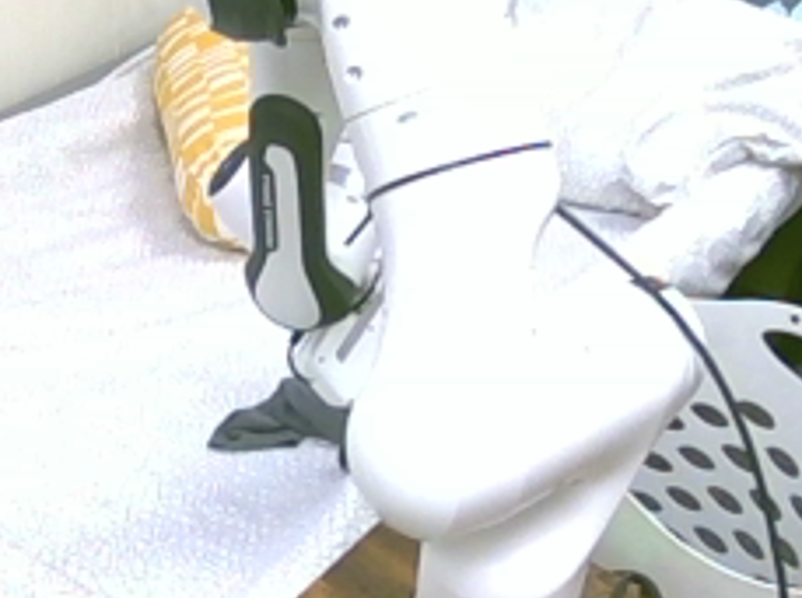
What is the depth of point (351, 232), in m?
1.190
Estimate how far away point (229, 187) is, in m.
1.252
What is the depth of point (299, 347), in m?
1.343
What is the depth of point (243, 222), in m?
1.270
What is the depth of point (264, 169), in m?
1.081
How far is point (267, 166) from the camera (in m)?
1.079
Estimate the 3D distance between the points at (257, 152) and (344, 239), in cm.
14.5
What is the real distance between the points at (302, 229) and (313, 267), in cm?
4.4
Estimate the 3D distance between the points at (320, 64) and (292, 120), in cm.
4.6
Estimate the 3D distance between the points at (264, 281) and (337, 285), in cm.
6.2
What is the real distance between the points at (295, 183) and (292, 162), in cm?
1.9
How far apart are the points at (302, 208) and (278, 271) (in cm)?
8.1
